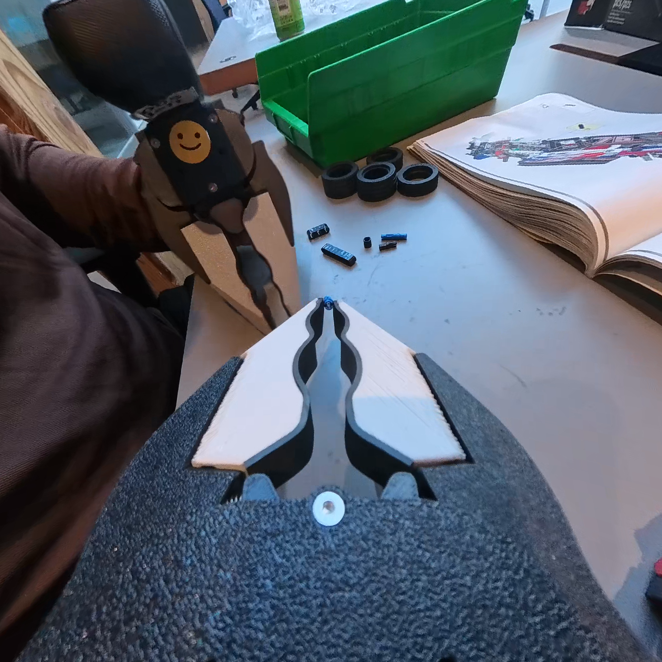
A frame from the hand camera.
nearer the camera? the spot at pixel (522, 440) or the spot at pixel (56, 578) Closer: the spot at pixel (522, 440)
Which of the spot at pixel (305, 186) or the spot at pixel (379, 363) is the shorter distance from the camera? The spot at pixel (379, 363) is nearer.
Find the depth of the spot at pixel (427, 272). The camera is 0.233 m from the spot at pixel (427, 272).
What's the z-distance of the spot at pixel (115, 428) from the camera? Looks like 0.237 m.
How far back from the lens is the spot at pixel (334, 598)? About 0.041 m.
